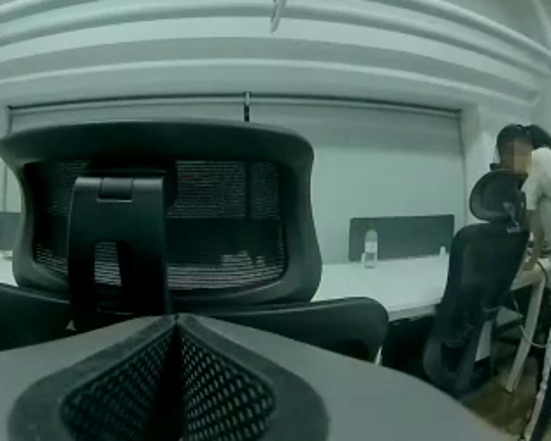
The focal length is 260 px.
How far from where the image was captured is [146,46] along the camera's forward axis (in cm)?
114.2

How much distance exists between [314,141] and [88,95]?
1.458 m

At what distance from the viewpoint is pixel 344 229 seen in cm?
173.2

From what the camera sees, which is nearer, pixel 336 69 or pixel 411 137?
pixel 336 69

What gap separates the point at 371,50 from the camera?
1.431 meters

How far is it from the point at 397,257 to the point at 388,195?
1.419 feet

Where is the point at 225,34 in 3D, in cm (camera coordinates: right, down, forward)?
(-20.8, -99.1, 121.6)

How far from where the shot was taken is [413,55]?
1.491 metres

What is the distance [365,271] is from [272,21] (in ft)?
4.207

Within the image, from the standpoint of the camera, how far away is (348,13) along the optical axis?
3.675ft

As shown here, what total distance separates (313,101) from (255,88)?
388 millimetres

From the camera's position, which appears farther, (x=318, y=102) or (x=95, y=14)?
(x=318, y=102)

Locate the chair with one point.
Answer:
(164, 211)

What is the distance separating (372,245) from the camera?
4.544 feet

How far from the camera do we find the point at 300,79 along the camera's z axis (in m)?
1.462

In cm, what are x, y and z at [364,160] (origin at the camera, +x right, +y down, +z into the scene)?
(57.8, -36.9, 174.7)

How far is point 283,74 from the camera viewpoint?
1434mm

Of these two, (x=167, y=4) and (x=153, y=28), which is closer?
(x=167, y=4)
